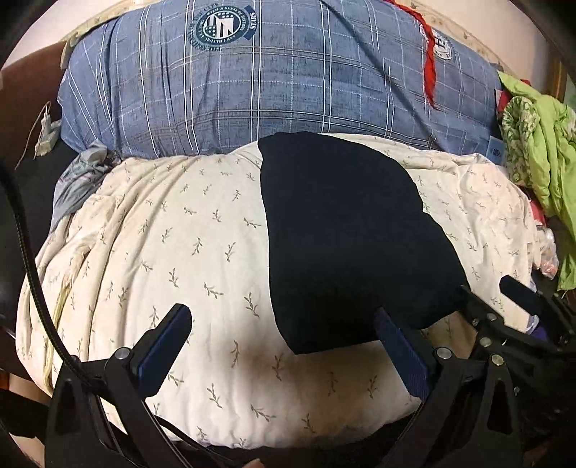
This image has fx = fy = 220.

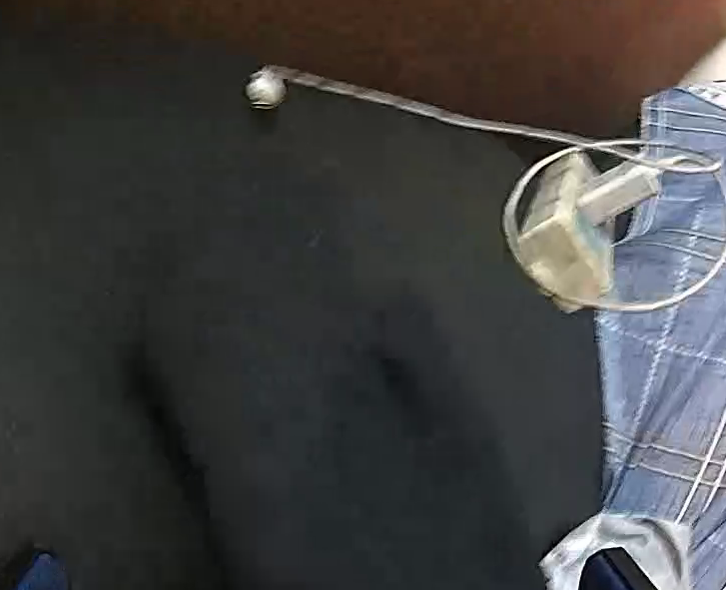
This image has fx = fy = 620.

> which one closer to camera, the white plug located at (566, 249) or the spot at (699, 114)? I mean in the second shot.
The white plug located at (566, 249)
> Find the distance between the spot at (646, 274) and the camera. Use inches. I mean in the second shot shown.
Approx. 16.6 inches
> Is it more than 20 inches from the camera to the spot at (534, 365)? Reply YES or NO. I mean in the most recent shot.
NO
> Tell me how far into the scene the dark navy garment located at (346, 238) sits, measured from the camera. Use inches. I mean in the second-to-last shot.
Approx. 9.3 inches
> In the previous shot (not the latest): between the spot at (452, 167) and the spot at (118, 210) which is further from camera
The spot at (452, 167)
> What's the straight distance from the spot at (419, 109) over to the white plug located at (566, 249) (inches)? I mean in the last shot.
Approx. 4.9 inches
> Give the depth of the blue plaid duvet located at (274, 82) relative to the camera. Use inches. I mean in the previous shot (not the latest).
Approx. 15.8 inches
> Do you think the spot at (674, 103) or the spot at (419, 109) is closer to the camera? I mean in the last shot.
The spot at (419, 109)
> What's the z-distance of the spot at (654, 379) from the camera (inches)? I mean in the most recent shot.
Approx. 15.7 inches
